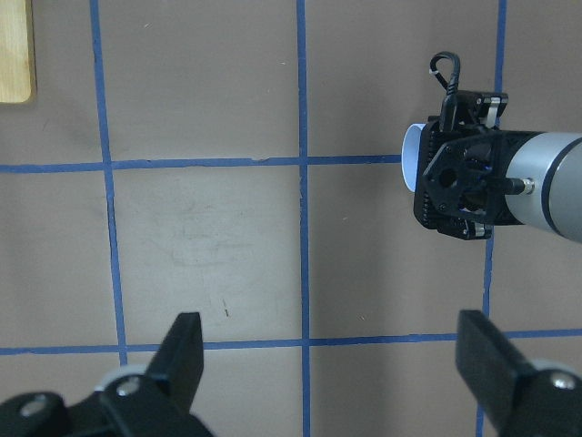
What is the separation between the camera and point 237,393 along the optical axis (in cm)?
56.4

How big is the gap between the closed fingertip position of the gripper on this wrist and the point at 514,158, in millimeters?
208

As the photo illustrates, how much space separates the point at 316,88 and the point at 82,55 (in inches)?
10.86

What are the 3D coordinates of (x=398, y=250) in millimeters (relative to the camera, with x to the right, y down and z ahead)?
(128, 43, 541)

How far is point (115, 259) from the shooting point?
531 millimetres

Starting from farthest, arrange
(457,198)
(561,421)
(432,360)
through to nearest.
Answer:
1. (432,360)
2. (457,198)
3. (561,421)

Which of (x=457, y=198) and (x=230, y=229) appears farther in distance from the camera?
(x=230, y=229)

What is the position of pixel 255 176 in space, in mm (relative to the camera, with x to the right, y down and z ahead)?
(-53, -50, 521)

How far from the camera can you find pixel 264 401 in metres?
0.567

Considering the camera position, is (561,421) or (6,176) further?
(6,176)

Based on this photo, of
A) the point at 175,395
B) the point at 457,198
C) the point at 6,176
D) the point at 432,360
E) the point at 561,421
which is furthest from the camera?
the point at 432,360

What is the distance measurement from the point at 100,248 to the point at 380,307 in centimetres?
36.2

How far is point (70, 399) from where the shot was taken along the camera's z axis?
1.824 feet

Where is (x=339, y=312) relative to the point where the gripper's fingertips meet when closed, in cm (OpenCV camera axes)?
(4.2, 8.5, 39.2)

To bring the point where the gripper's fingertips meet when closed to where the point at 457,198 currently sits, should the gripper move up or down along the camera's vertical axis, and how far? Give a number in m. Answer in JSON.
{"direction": "up", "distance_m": 0.053}

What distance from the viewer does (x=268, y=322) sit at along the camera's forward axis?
550 mm

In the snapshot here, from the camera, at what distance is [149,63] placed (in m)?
0.497

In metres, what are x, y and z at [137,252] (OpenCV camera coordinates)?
(-0.200, 0.044, 0.530)

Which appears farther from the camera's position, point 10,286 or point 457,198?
point 10,286

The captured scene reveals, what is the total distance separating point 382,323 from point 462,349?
431 mm

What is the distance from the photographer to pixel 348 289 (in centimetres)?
54.7

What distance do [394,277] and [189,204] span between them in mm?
274

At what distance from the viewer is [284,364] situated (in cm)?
55.9

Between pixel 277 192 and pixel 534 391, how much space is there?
44.2 cm

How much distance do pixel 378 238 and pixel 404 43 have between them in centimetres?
23.6

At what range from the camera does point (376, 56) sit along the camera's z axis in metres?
0.504

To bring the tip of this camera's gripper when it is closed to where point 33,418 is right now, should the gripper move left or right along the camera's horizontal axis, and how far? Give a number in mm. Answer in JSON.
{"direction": "left", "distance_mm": 67}
